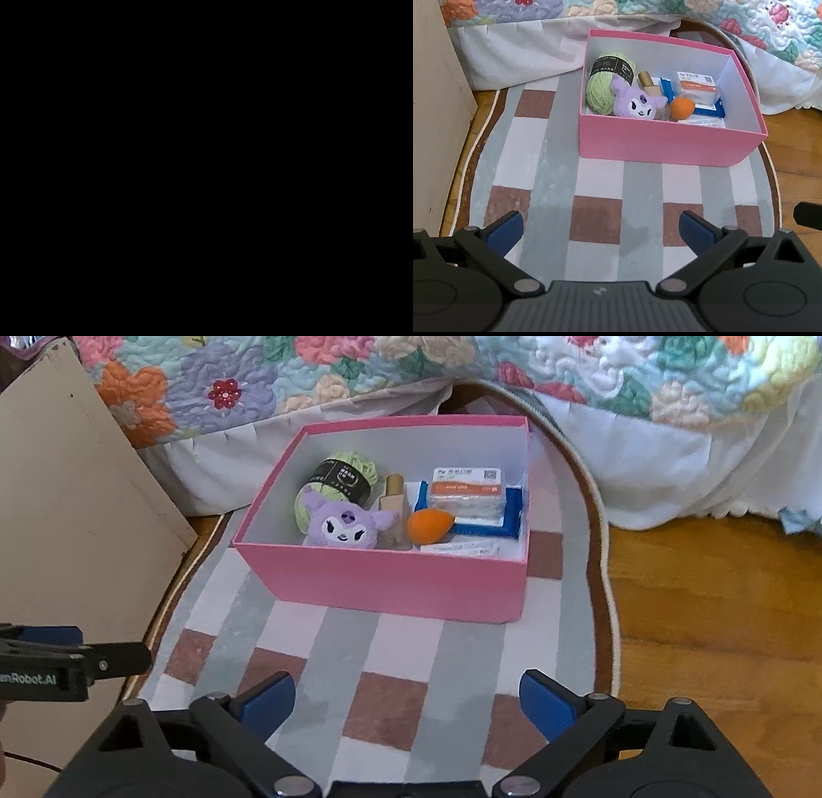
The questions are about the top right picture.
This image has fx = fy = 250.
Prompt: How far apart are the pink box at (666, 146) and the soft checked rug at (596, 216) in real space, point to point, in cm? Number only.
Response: 14.6

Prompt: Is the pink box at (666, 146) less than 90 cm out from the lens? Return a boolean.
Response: true

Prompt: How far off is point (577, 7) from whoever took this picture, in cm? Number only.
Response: 39.4

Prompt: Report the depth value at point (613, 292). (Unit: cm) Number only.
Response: 6.0

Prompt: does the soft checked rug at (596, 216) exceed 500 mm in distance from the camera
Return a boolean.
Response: false

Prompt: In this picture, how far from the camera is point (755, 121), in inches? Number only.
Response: 14.5

